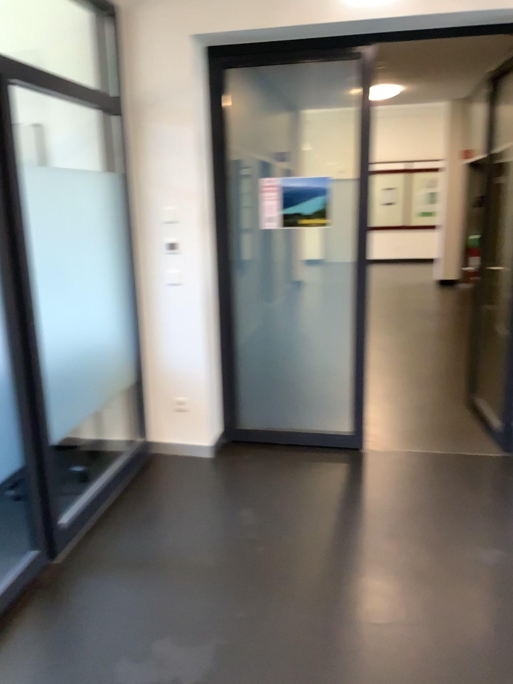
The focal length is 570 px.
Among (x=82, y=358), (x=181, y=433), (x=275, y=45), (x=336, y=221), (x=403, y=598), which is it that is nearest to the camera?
(x=403, y=598)

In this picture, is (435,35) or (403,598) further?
(435,35)

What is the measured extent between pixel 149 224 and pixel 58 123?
0.74 m

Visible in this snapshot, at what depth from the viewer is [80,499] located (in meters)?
3.01

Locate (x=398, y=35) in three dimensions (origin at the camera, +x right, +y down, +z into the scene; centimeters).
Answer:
(74, -155, 296)

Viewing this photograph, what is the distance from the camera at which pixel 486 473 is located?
328cm

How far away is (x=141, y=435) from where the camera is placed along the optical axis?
3.71 meters

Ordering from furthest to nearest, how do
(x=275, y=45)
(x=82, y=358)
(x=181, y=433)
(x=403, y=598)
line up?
1. (x=181, y=433)
2. (x=275, y=45)
3. (x=82, y=358)
4. (x=403, y=598)

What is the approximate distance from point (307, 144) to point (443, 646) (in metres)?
2.63

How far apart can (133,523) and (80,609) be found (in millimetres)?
611

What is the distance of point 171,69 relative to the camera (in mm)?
3168

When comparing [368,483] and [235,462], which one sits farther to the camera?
[235,462]

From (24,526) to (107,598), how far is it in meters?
0.66

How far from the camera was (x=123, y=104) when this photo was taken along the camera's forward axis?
3240mm

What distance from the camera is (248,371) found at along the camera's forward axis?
12.4 ft

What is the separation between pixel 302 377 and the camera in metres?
3.77

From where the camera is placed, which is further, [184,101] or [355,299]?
[355,299]

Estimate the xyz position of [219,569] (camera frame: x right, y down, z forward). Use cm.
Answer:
(-16, 103, 251)

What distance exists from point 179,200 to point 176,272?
1.41ft

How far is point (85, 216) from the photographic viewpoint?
2.95 metres

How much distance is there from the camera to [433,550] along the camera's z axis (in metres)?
2.59

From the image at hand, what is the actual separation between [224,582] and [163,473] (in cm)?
111

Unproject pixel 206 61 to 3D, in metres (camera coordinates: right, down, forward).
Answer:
(-0.28, -1.54, 3.23)
